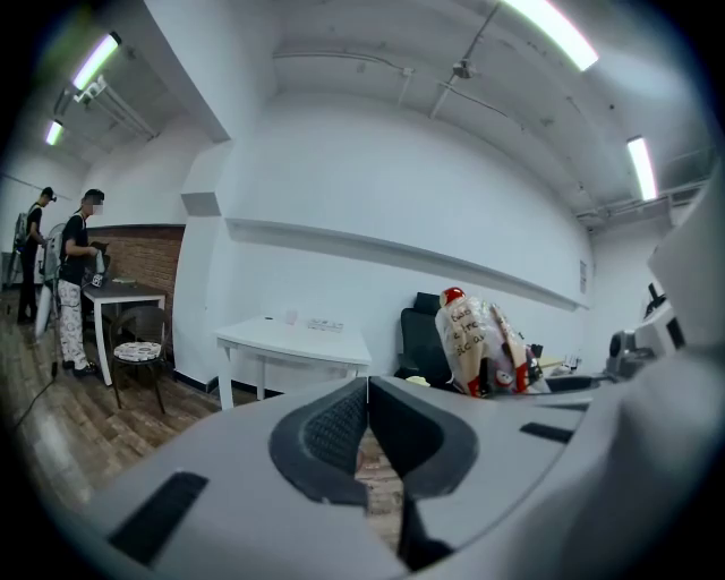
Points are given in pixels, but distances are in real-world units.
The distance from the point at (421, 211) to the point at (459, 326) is 1.4 metres.
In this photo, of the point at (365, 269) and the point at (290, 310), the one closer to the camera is the point at (290, 310).
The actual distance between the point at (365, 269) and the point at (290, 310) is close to 0.7 metres.
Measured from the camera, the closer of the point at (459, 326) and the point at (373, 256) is the point at (459, 326).
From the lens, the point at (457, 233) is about 1.3 metres away.
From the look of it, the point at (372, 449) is 1.0 metres from the camera.
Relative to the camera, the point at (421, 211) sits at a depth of 1.3 metres.
